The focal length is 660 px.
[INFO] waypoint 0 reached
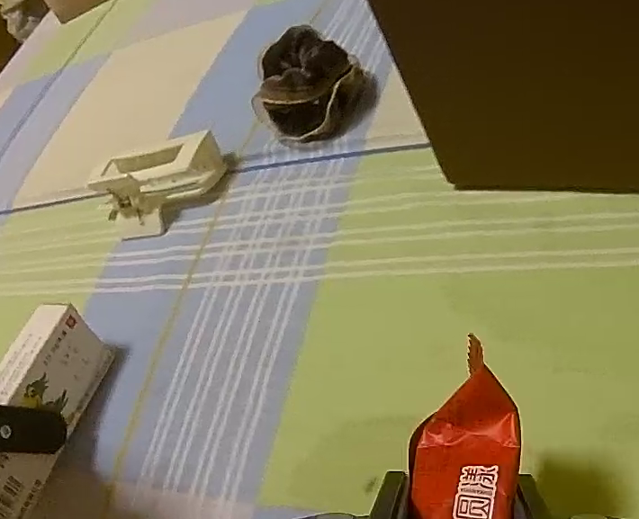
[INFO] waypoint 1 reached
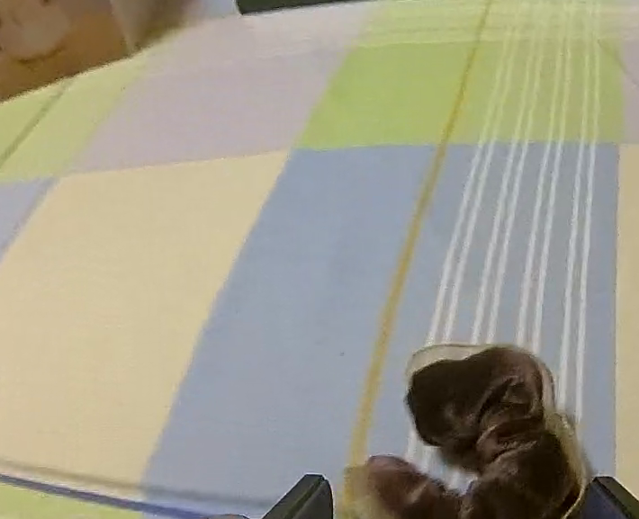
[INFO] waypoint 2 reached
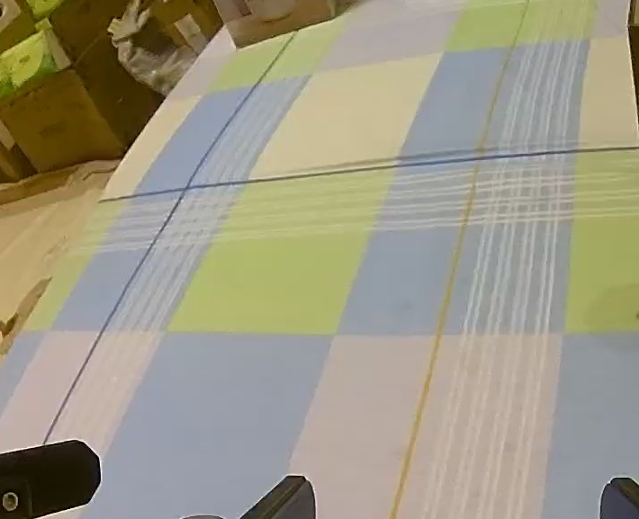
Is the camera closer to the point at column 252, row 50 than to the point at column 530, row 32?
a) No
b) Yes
a

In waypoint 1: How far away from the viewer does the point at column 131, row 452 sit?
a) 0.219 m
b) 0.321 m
a

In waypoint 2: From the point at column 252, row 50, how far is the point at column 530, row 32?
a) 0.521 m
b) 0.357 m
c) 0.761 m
b

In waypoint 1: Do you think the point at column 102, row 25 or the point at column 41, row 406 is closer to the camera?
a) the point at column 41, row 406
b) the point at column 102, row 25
a

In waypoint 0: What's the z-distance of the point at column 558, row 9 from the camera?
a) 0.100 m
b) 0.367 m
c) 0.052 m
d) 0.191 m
d

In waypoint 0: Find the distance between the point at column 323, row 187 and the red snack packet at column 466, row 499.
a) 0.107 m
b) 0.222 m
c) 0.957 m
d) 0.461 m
b

